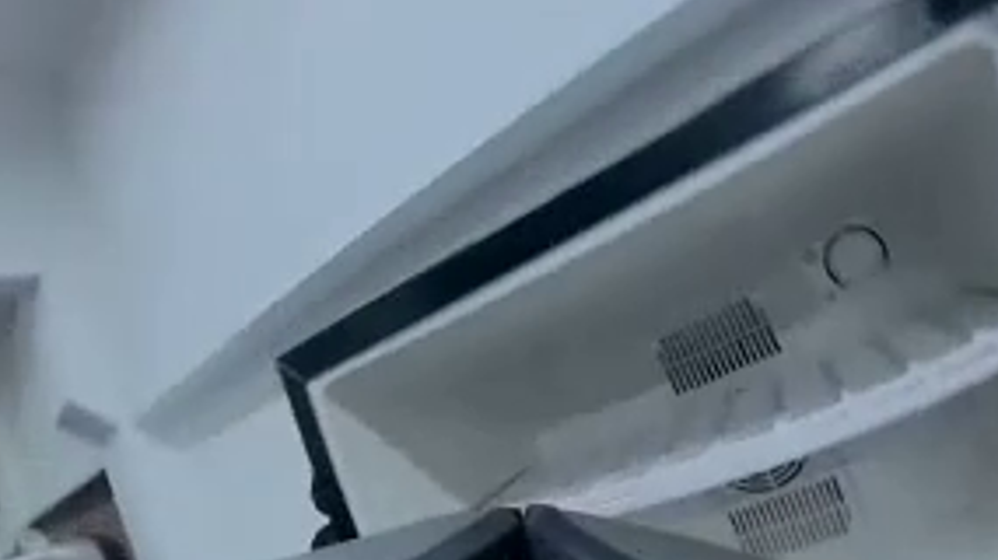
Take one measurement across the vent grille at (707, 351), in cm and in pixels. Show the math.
Actual span ≈ 8.7 cm
Edge pixels: (662, 374), (769, 320)
Span in the image = sqrt((769 - 662)^2 + (374 - 320)^2) = 120 px
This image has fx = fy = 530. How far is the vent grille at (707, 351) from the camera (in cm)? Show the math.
Distance = focal length * actual span / span in the image = 530 * 8.7 / 120 = 38.4 cm
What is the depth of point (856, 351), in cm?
32.7
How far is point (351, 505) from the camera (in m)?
0.280
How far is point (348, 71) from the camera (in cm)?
89.0
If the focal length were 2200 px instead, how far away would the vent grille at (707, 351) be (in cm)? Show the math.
Distance = focal length * actual span / span in the image = 2200 * 8.7 / 120 = 159.5 cm
